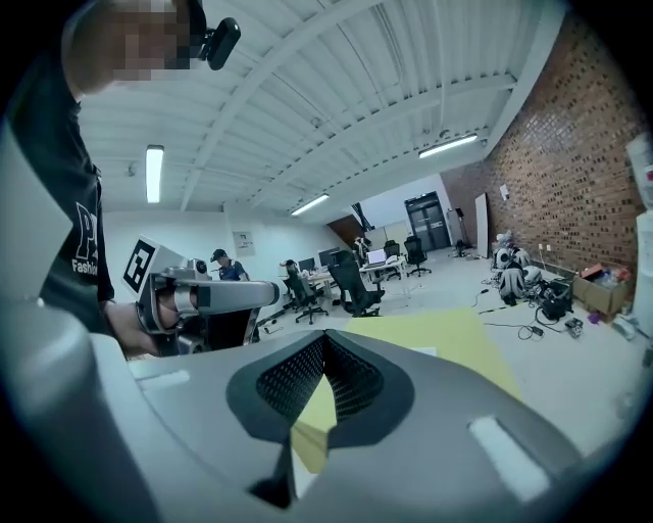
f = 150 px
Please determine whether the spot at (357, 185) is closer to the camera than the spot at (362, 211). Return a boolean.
true
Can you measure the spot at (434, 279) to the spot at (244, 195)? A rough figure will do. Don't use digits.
sixteen feet
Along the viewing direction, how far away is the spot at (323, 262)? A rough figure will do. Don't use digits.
thirteen feet
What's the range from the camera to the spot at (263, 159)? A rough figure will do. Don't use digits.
seven feet
